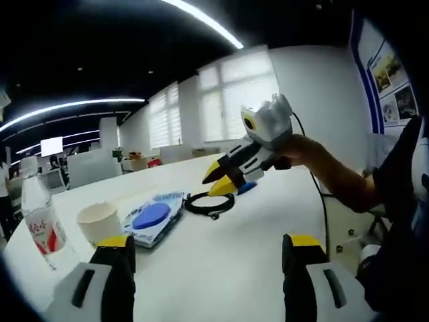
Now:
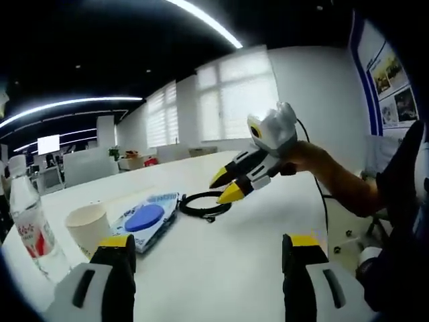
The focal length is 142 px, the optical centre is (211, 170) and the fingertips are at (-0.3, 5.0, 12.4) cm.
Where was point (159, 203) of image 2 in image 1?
[165, 202]
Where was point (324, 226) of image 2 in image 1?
[323, 225]
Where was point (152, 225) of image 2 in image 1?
[159, 223]
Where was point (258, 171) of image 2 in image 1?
[251, 163]
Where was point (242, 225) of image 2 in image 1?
[245, 224]
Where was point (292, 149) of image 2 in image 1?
[287, 143]
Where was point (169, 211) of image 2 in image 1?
[175, 209]
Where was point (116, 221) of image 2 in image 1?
[124, 219]
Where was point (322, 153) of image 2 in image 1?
[317, 146]
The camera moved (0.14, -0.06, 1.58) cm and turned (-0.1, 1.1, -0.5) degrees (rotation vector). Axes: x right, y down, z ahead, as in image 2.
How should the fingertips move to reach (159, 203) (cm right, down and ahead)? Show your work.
Same point in image 1: (165, 202)
Lens distortion: small
Corrected for the turn = (165, 202) rotated by (0.1, -1.1, 0.5) degrees = (162, 202)
Shift in x = 162 - 159 = 3 px, too small to triangulate
Depth ~ 33.5 cm
Right of the camera ~ -13.3 cm
Down from the camera ~ 8.3 cm
Offset = (right, down, depth) - fingertips = (-13.3, 8.3, 33.5) - (-0.3, 5.0, 12.4) = (-13.0, 3.3, 21.1) cm
Between the fingers? no
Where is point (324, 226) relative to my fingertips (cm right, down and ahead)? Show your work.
Same point in image 1: (323, 225)
Lens distortion: too large to triangulate
Depth ~ 17.9 cm
Right of the camera ~ 20.2 cm
Down from the camera ~ 9.9 cm
Offset = (right, down, depth) - fingertips = (20.2, 9.9, 17.9) - (-0.3, 5.0, 12.4) = (20.5, 4.9, 5.5) cm
Between the fingers? no
